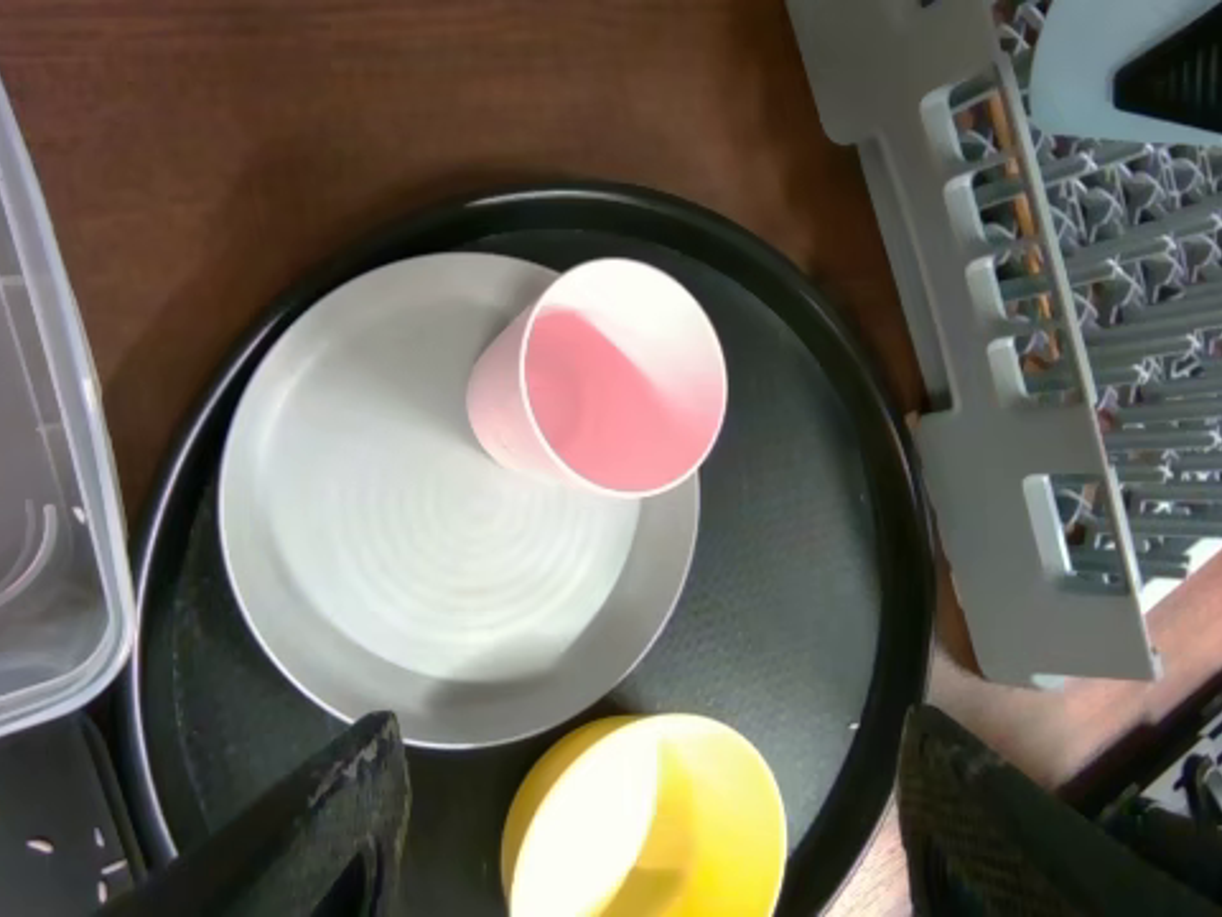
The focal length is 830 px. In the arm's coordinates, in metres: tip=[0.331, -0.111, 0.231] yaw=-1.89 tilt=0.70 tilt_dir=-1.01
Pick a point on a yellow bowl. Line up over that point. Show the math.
Yellow bowl: pixel (647, 818)
Spot straight below the gripper: (345, 585)
Gap right in the picture ≈ 0.130 m
Gap up in the picture ≈ -0.108 m
Picture right, in the arm's axes = (cos(yaw), sin(yaw)) = (cos(-1.89), sin(-1.89)) = (-0.314, -0.949)
Picture up, in the arm's axes = (-sin(yaw), cos(yaw)) = (0.949, -0.314)
Move = gap right × picture right + gap up × picture up = 0.130 × (-0.314, -0.949) + (-0.108) × (0.949, -0.314) = (-0.143, -0.089) m
Target = tip + move = (0.331, -0.111) + (-0.143, -0.089) = (0.188, -0.200) m
Distance to move = √((-0.143)² + (-0.089)²) = 0.168 m
Lined up already (within 0.02 m)? 0.168 ≥ 0.02, so no
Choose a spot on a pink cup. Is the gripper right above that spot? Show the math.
Pink cup: pixel (596, 380)
Spot straight below the gripper: (345, 585)
Gap right in the picture ≈ 0.088 m
Gap up in the picture ≈ 0.080 m
Picture right, in the arm's axes = (cos(yaw), sin(yaw)) = (cos(-1.89), sin(-1.89)) = (-0.314, -0.949)
Picture up, in the arm's axes = (-sin(yaw), cos(yaw)) = (0.949, -0.314)
Move = gap right × picture right + gap up × picture up = 0.088 × (-0.314, -0.949) + 0.080 × (0.949, -0.314) = (0.048, -0.109) m
Target = tip + move = (0.331, -0.111) + (0.048, -0.109) = (0.379, -0.220) m
Distance to move = √(0.048² + (-0.109)²) = 0.119 m
Lined up (within 0.02 m)? 0.119 ≥ 0.02, so no
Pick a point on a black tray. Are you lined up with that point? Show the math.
Black tray: pixel (790, 653)
Spot straight below the gripper: (345, 585)
Gap right in the picture ≈ 0.211 m
Gap up in the picture ≈ -0.041 m
Picture right, in the arm's axes = (cos(yaw), sin(yaw)) = (cos(-1.89), sin(-1.89)) = (-0.314, -0.949)
Picture up, in the arm's axes = (-sin(yaw), cos(yaw)) = (0.949, -0.314)
Move = gap right × picture right + gap up × picture up = 0.211 × (-0.314, -0.949) + (-0.041) × (0.949, -0.314) = (-0.105, -0.187) m
Target = tip + move = (0.331, -0.111) + (-0.105, -0.187) = (0.226, -0.298) m
Distance to move = √((-0.105)² + (-0.187)²) = 0.214 m
Lined up (within 0.02 m)? 0.214 ≥ 0.02, so no
